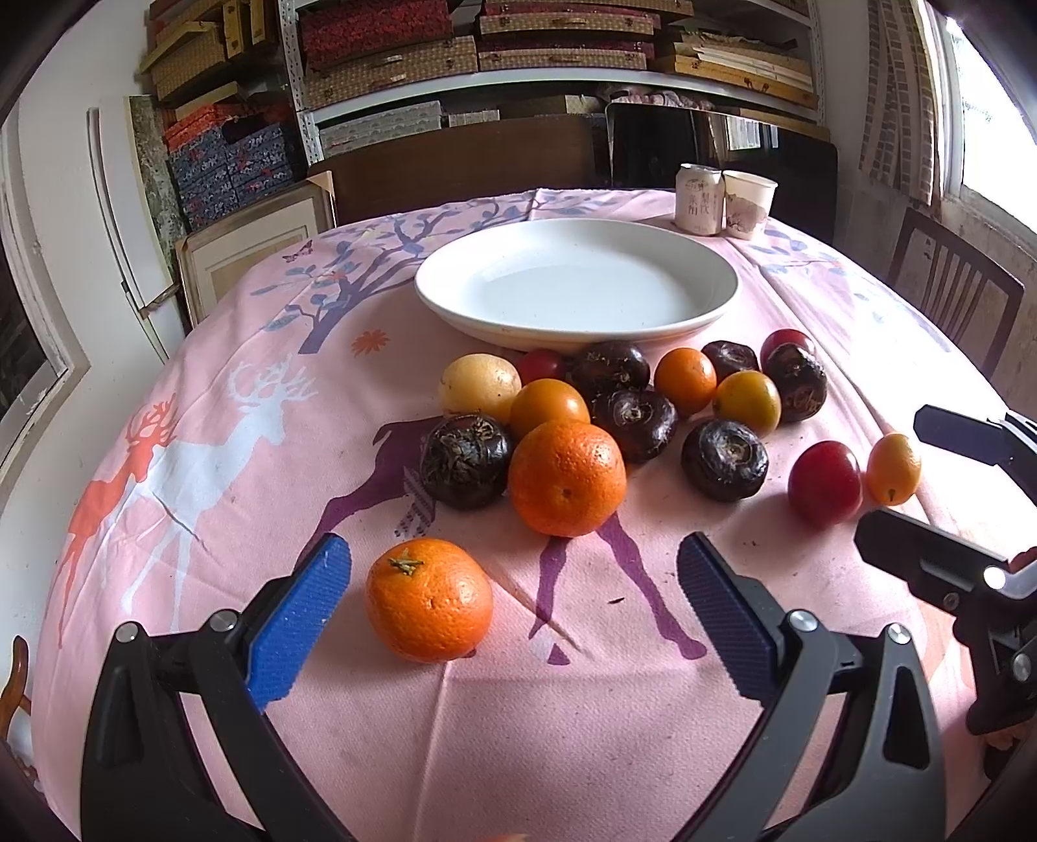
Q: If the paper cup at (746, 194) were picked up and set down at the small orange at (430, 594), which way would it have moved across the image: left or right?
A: left
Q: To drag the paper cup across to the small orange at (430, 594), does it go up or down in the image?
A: down
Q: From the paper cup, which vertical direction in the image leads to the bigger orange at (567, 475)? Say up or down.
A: down
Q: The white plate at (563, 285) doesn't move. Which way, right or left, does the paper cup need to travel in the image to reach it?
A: left
